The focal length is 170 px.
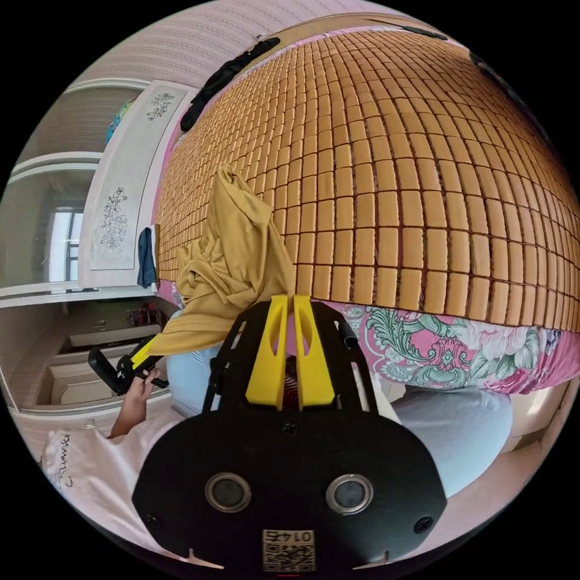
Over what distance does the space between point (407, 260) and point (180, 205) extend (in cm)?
61.9

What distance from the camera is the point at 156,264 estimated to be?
619 mm

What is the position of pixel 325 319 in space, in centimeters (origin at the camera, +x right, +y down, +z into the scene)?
(2.0, 1.3, 9.4)

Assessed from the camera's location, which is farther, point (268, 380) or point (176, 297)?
point (176, 297)

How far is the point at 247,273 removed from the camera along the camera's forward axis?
0.684 feet

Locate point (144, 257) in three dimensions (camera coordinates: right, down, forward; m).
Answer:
(-0.649, -0.174, 0.578)

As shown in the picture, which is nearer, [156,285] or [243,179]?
[243,179]

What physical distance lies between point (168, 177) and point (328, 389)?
1074 mm

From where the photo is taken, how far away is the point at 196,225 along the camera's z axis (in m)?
0.35

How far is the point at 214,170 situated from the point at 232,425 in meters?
0.46

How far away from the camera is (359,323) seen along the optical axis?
16.0cm

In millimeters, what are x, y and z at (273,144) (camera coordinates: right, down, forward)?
(-26, -243, 205)

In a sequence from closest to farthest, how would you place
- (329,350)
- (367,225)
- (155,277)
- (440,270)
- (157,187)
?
(329,350)
(440,270)
(367,225)
(155,277)
(157,187)

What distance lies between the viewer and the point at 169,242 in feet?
1.63

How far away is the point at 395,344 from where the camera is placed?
0.14 meters

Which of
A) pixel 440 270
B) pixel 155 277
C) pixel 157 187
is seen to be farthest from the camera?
pixel 157 187

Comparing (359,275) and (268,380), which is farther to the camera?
(359,275)

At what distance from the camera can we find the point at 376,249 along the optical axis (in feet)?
0.47

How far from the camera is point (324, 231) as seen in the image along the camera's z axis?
0.568 ft

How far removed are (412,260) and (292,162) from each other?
0.629 feet

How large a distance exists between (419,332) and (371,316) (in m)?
0.05

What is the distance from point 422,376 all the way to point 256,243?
0.24m

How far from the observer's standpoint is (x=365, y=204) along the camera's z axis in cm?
14.2
